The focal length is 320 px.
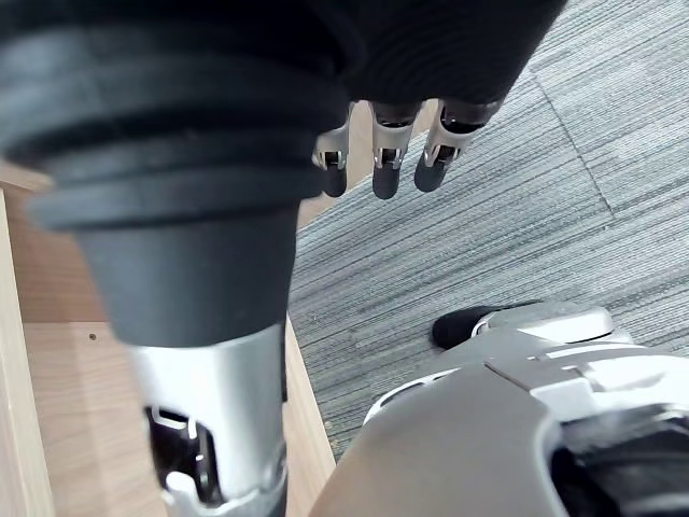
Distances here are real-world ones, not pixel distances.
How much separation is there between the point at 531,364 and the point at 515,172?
0.532 metres

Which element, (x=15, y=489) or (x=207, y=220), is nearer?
(x=207, y=220)

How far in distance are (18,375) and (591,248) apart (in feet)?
2.332

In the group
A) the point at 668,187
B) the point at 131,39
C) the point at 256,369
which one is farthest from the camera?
the point at 668,187

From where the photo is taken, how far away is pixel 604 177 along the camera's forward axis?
50.8cm

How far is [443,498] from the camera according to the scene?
0.079 meters

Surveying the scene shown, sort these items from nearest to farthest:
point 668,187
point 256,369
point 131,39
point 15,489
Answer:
point 131,39 < point 256,369 < point 15,489 < point 668,187

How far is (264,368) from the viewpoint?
7.0 centimetres

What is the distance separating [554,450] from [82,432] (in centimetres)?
45.6

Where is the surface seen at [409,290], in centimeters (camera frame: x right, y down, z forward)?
(13.9, 3.3, 60.4)

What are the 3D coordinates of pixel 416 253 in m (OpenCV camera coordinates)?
(0.152, -0.036, 0.606)

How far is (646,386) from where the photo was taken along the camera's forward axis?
9.9cm

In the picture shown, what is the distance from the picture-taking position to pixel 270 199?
0.063 meters

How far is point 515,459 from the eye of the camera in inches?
3.19

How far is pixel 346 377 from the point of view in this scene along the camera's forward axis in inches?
24.92

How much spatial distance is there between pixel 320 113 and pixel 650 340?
0.636 metres

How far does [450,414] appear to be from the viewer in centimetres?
10.9

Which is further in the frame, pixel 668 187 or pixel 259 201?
pixel 668 187

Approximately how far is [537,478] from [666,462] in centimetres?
3.6

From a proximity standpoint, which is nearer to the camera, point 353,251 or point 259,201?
point 259,201

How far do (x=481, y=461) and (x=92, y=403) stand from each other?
448 mm

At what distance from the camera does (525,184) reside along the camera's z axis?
1.799 feet

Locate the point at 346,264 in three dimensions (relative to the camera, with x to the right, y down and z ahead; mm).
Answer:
(21, -17, 658)
